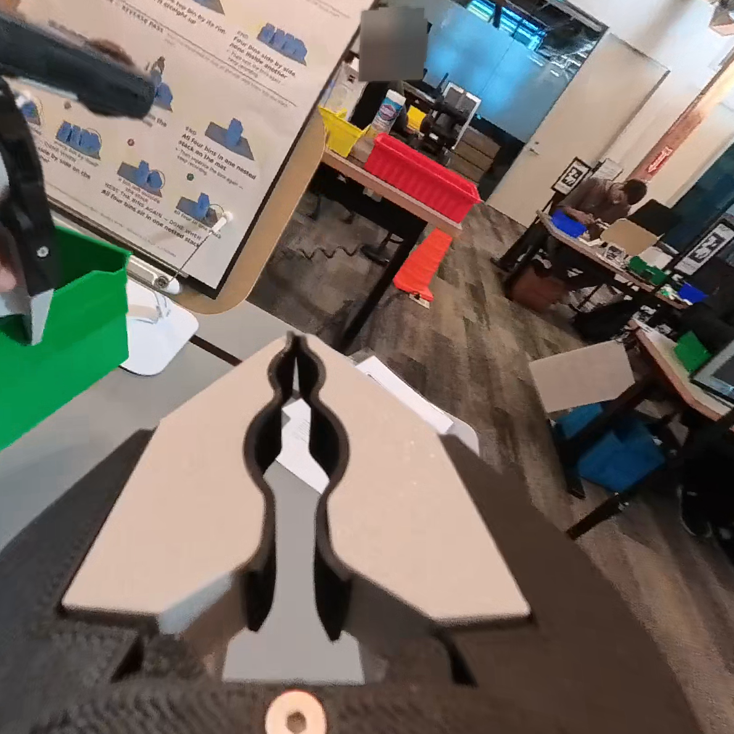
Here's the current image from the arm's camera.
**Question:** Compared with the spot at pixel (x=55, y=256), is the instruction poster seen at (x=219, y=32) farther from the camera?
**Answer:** Yes

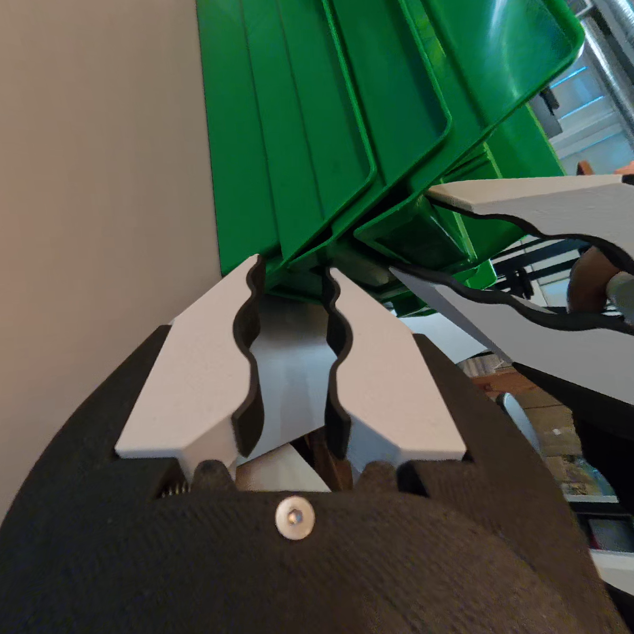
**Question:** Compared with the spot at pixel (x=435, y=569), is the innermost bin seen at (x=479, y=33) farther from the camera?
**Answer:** Yes

